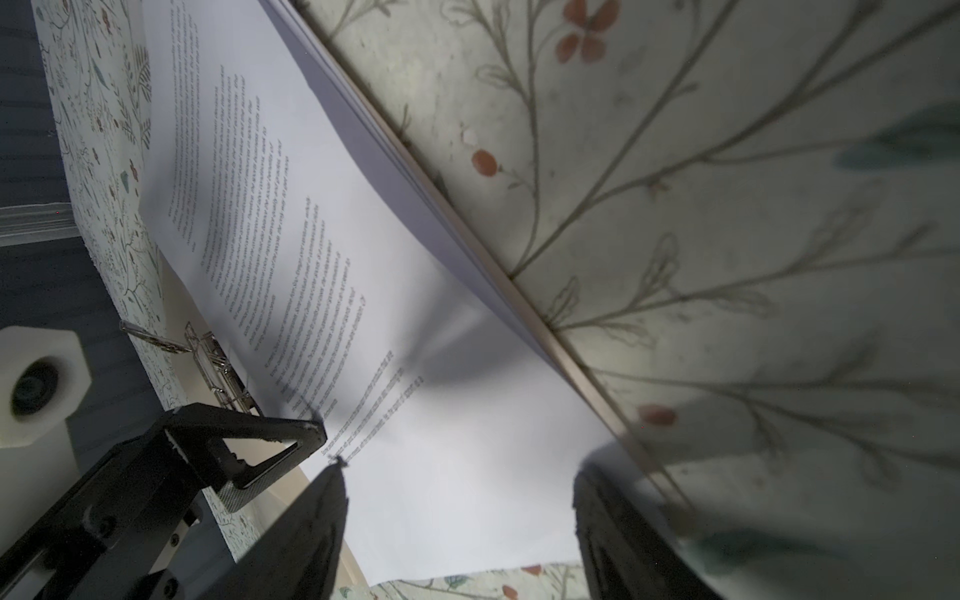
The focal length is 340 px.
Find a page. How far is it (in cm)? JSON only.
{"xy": [365, 344], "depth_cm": 13.7}
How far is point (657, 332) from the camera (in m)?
0.074
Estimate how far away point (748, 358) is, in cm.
6.5
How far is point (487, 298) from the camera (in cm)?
9.9
